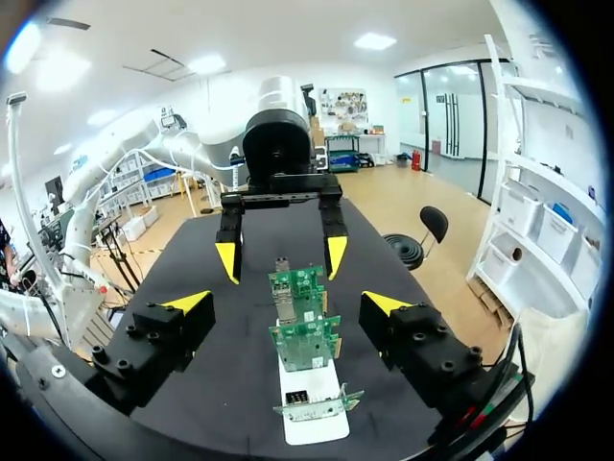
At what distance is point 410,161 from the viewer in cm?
387.3

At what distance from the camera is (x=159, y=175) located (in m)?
3.566

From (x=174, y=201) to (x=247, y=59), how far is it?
10.719 feet

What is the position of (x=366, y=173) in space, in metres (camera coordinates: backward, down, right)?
(-3.566, -0.952, 1.367)

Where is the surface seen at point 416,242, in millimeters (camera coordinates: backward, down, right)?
(-1073, 114, 748)

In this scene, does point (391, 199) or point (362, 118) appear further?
point (362, 118)

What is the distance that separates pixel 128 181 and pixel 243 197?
5.358 metres

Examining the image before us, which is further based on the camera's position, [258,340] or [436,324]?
[258,340]

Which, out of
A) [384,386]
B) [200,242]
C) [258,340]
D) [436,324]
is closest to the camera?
[436,324]

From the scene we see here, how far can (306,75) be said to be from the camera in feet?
10.674

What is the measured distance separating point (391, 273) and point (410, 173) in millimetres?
3843

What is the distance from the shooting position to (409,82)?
308.2cm

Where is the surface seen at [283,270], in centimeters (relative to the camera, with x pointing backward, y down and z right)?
(-23.3, 5.4, -1.3)

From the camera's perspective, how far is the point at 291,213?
712mm

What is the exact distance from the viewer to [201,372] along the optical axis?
0.235 m

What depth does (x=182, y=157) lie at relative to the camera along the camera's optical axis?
42.2 cm

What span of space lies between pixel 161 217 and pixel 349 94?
14.247 ft

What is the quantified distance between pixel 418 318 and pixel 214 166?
1.337 ft

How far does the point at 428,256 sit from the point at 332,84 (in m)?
3.706

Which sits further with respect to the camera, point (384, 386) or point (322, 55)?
point (322, 55)

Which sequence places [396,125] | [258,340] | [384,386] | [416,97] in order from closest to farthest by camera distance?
[384,386]
[258,340]
[416,97]
[396,125]

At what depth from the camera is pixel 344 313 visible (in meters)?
0.328

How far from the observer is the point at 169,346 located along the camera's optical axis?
0.057 metres
